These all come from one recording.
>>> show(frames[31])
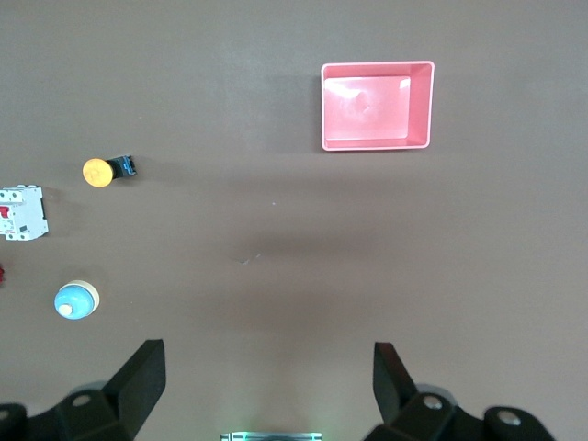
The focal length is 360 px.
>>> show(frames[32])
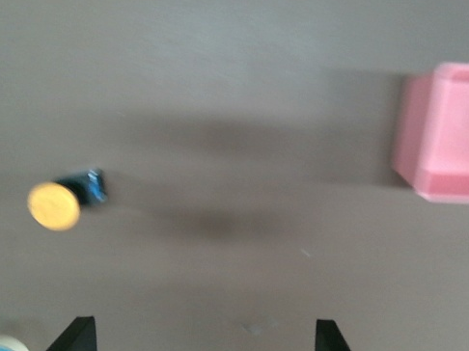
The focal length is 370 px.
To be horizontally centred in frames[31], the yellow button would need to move right.
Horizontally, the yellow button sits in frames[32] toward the left.
